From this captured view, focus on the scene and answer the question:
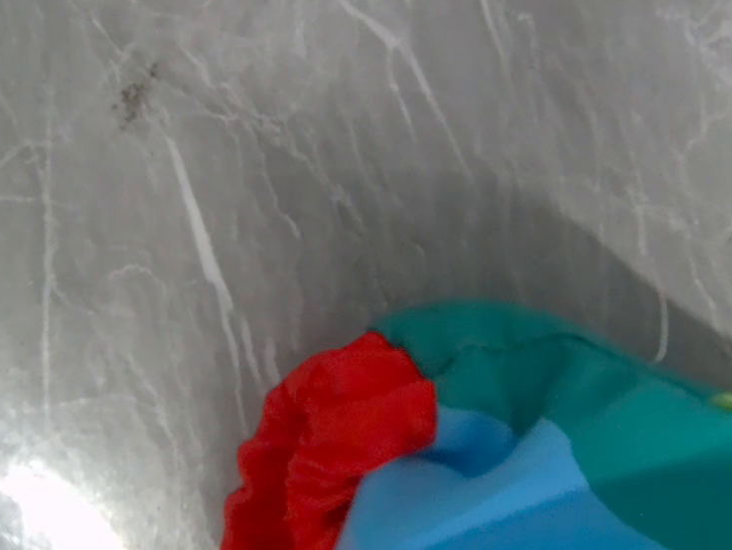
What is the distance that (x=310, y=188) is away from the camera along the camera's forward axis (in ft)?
0.42

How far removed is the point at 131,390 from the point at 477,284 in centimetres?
6.9

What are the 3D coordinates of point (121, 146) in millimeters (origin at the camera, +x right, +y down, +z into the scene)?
(-47, -23, 124)

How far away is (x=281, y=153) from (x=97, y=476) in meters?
0.07

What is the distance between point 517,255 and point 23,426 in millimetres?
100

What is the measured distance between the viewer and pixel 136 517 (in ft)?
0.42

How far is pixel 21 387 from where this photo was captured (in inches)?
4.94

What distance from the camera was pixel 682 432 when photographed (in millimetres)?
132

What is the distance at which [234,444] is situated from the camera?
0.13 metres

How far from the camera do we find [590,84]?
13.1 centimetres

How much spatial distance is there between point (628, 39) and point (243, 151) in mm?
78

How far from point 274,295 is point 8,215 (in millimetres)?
53

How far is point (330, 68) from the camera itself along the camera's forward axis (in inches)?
4.97

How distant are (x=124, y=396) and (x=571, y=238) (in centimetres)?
9.1

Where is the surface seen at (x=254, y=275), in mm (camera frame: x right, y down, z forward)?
(-22, 0, 128)

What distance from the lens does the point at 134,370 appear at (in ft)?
0.42

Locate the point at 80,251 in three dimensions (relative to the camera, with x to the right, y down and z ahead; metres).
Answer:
(-0.055, -0.004, 0.125)

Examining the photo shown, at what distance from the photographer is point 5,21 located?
120mm
